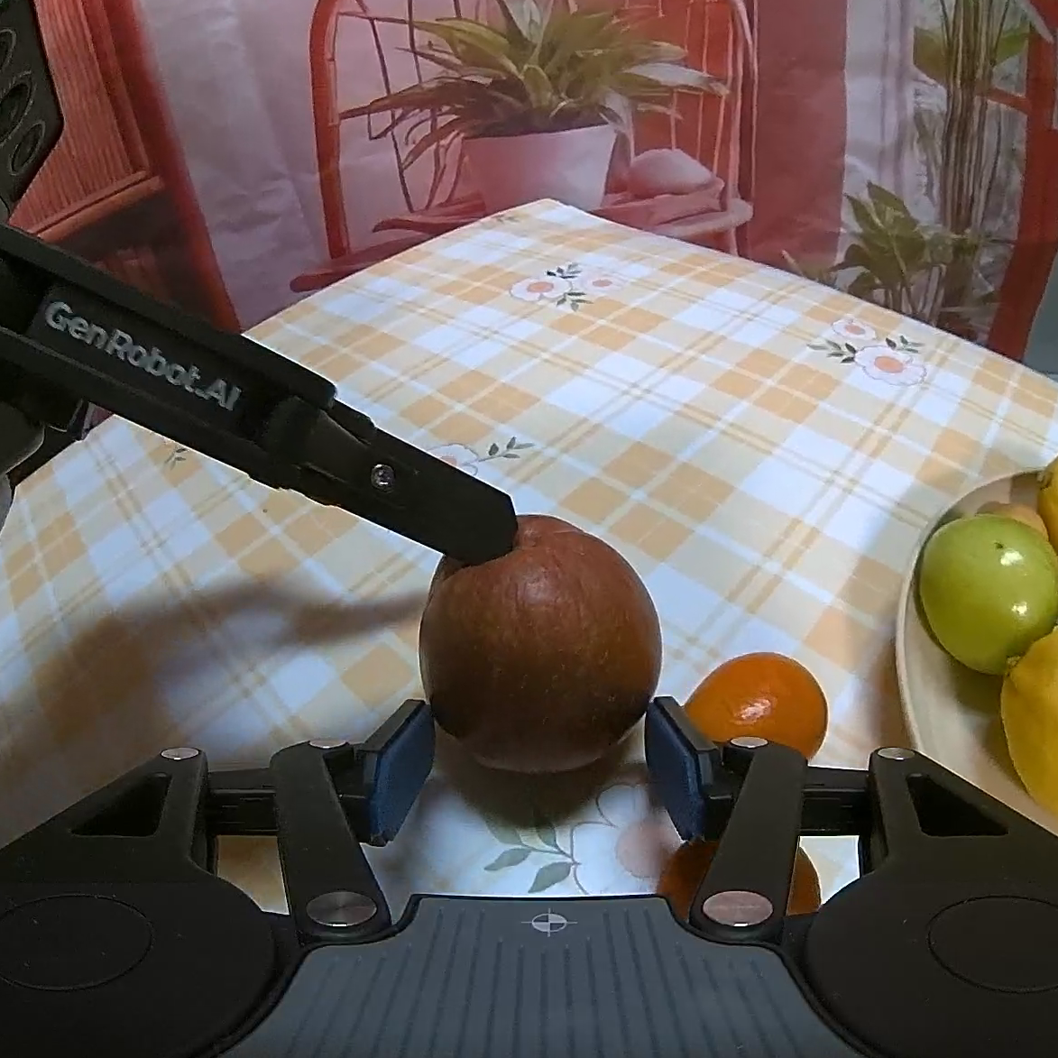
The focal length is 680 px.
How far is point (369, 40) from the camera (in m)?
0.429
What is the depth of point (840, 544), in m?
0.224
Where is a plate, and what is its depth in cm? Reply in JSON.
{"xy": [950, 703], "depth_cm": 16.9}
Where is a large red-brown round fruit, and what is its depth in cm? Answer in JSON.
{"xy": [538, 641], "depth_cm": 12.3}
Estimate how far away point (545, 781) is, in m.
0.176
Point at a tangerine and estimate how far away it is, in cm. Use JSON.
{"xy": [759, 694], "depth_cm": 15.3}
